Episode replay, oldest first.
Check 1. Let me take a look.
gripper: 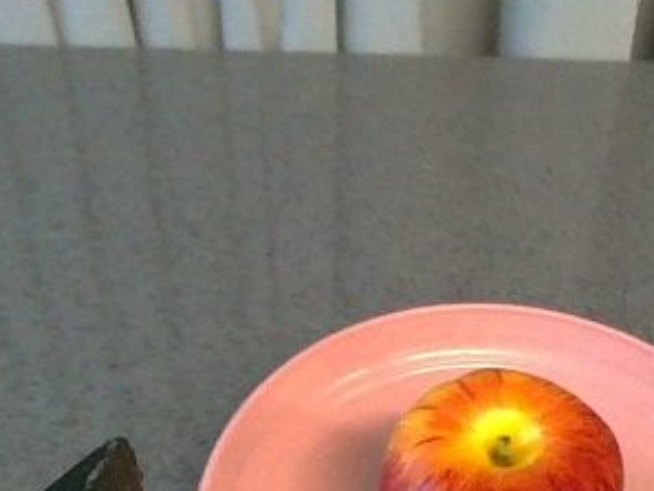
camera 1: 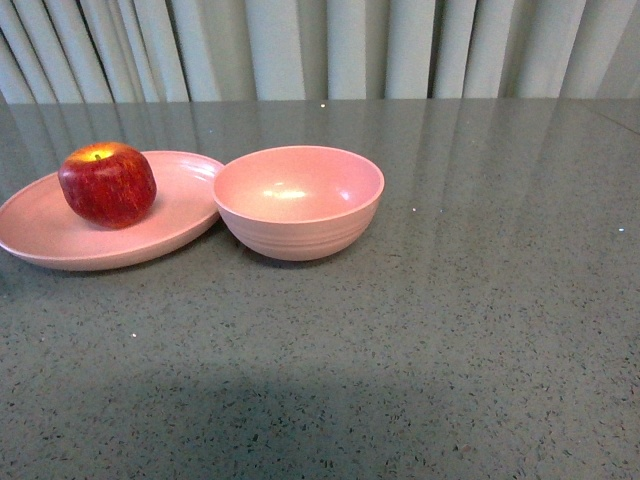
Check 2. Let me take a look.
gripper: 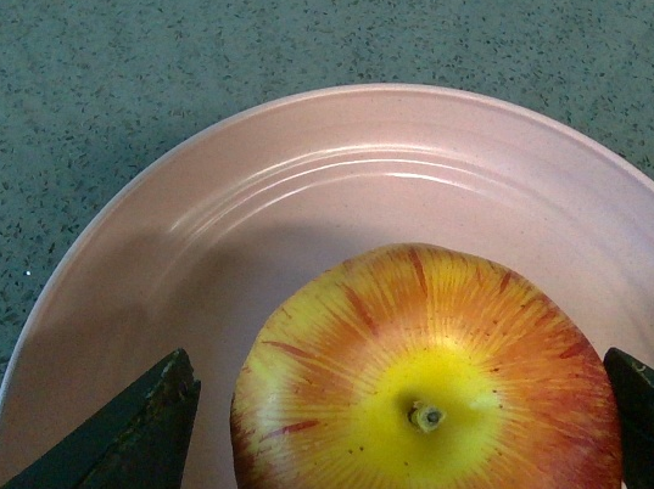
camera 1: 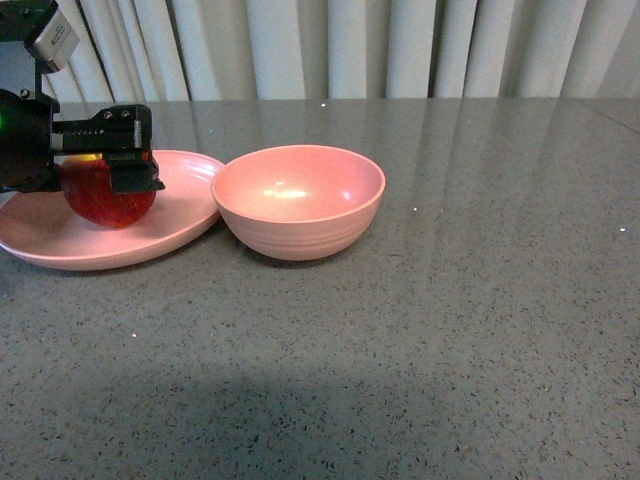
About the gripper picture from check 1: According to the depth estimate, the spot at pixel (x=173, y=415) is 13.5 inches from the camera.
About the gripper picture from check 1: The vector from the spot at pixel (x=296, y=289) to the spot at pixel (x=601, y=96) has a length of 11.6 inches.
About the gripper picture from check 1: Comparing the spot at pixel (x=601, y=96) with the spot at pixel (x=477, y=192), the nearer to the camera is the spot at pixel (x=477, y=192).
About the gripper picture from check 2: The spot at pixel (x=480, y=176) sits 6.3 inches from the camera.
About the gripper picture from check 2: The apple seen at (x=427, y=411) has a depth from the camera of 2.9 inches.
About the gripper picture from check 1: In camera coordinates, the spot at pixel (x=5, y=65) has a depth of 24.2 inches.
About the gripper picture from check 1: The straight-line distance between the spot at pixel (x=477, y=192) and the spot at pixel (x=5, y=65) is 13.3 inches.
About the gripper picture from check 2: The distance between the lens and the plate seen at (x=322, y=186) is 6.3 inches.
